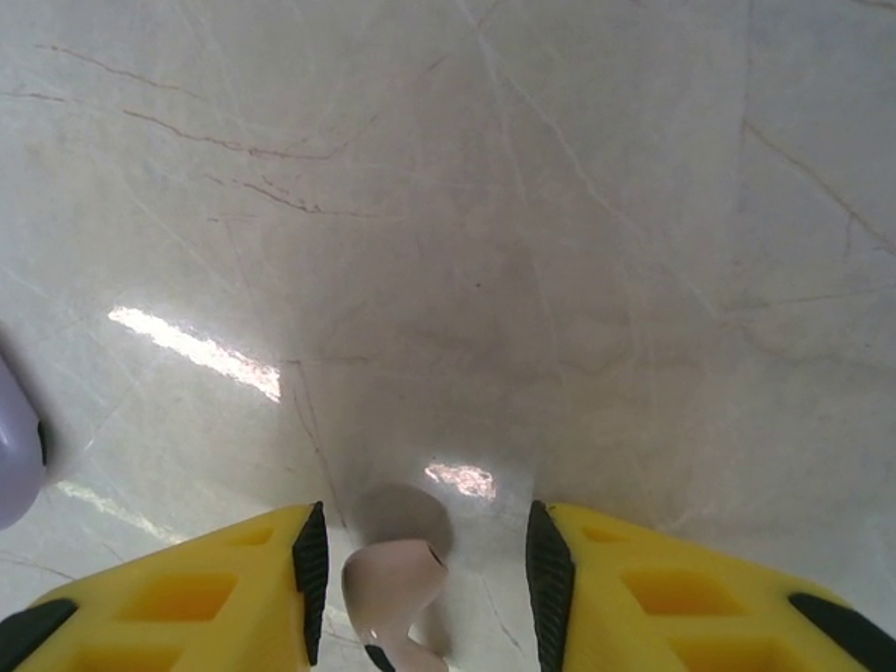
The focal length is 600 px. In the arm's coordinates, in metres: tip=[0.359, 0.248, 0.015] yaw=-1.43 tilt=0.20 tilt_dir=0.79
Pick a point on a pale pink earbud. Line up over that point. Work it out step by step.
Pale pink earbud: pixel (392, 594)
Where the gripper would land: (425, 535)
Offset right in the picture ≈ -0.005 m
Offset up in the picture ≈ -0.005 m
Picture right, in the arm's axes = (cos(yaw), sin(yaw)) = (cos(-1.43), sin(-1.43)) = (0.140, -0.990)
Picture up, in the arm's axes = (-sin(yaw), cos(yaw)) = (0.990, 0.140)
Move = offset right × picture right + offset up × picture up = -0.005 × (0.140, -0.990) + (-0.005) × (0.990, 0.140) = (-0.006, 0.004) m
New position = tip + move = (0.359, 0.248) + (-0.006, 0.004) = (0.353, 0.252) m
Length of the move = √((-0.006)² + 0.004²) = 0.007 m
Lined up before moving (within 0.02 m)? 0.007 < 0.02, so yes
